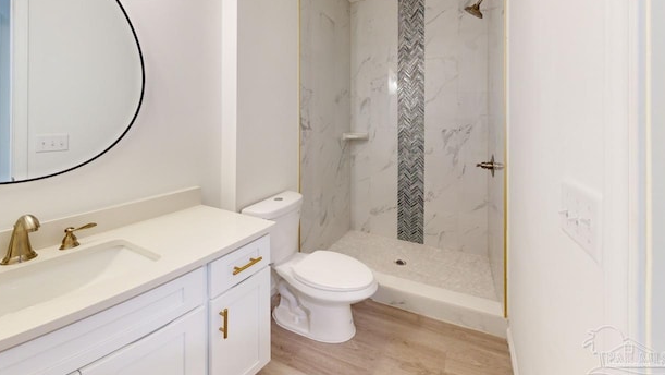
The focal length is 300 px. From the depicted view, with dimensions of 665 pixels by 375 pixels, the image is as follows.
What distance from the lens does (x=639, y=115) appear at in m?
0.33

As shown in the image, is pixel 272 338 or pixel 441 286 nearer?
pixel 272 338

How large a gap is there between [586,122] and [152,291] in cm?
110

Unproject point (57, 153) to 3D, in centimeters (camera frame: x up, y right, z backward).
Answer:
(12, -100, -109)

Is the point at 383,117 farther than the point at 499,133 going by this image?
Yes

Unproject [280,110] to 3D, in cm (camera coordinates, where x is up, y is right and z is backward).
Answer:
(51, -35, -200)

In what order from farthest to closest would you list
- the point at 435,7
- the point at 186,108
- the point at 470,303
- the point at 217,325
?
the point at 435,7
the point at 470,303
the point at 186,108
the point at 217,325

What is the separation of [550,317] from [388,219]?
2.32m

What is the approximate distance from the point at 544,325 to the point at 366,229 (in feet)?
7.84

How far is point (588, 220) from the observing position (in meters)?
0.51

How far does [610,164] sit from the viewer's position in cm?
39

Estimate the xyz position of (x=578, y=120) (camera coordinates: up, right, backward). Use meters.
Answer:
(0.13, 0.46, -0.57)

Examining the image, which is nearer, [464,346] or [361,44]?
[464,346]

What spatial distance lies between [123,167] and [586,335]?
157 centimetres

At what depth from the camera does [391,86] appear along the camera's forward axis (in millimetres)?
2947

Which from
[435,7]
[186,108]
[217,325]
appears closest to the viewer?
[217,325]

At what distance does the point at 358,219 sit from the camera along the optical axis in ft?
10.7

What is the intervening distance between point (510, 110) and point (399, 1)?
1867 millimetres

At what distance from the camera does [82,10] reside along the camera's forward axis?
3.69 feet

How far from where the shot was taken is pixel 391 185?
3.06 metres

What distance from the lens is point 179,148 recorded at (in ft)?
4.90

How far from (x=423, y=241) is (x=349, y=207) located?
83cm

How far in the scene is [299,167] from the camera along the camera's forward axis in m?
2.25
